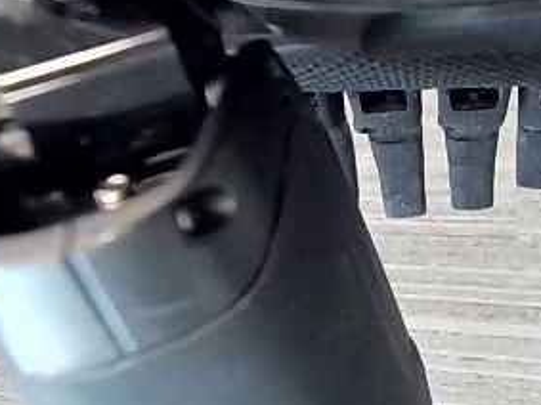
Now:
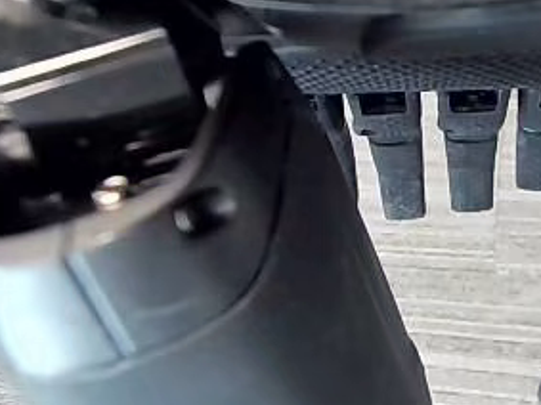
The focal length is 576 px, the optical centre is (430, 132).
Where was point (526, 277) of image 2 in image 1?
out of view
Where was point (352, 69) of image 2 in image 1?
on the gripper
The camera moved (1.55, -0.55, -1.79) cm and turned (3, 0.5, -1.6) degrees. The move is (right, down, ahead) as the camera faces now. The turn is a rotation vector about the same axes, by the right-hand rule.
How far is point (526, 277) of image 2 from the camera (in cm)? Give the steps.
Same point in image 1: out of view, so can't triangulate
Estimated depth ≈ 68.5 cm
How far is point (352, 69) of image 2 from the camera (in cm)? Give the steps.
Same point in image 1: it moves with the camera, so can't triangulate
Estimated depth ≈ 8.6 cm
